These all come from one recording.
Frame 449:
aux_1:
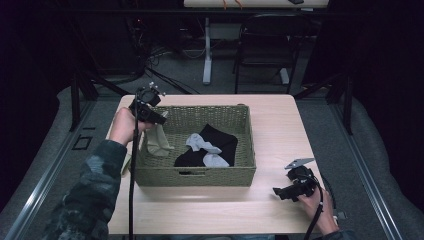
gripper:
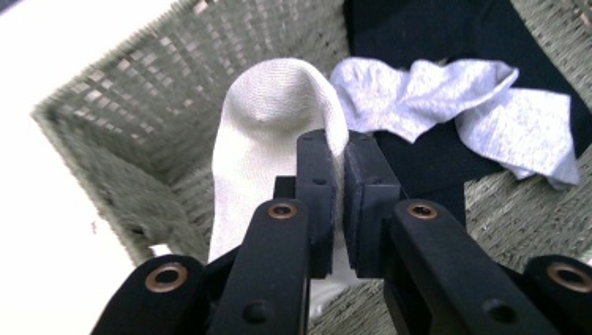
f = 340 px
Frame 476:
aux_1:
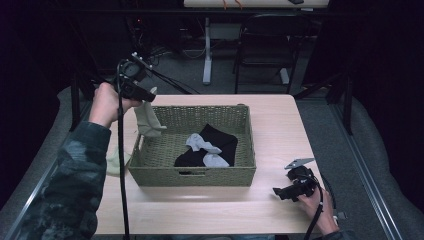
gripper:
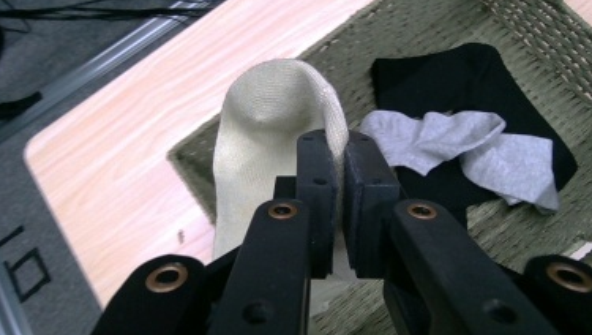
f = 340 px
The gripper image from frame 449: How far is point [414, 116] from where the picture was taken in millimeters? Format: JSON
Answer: {"estimate_mm": 257}
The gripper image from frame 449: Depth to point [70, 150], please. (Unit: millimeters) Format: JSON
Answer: {"estimate_mm": 182}
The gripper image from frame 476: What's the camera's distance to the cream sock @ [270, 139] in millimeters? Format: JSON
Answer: {"estimate_mm": 153}
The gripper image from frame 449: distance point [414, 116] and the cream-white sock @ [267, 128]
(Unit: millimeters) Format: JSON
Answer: {"estimate_mm": 148}
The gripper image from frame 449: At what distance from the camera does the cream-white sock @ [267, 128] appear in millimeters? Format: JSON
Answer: {"estimate_mm": 152}
